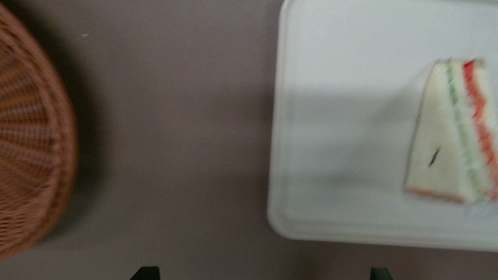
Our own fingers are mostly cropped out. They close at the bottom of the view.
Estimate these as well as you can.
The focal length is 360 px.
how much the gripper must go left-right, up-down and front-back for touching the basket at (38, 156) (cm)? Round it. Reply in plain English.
I'd say 25 cm left, 2 cm up and 20 cm forward.

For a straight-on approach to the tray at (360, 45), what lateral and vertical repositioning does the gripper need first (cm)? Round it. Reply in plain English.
Approximately 8 cm right and 13 cm up.

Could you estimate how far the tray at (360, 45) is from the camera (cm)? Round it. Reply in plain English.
Close to 34 cm.

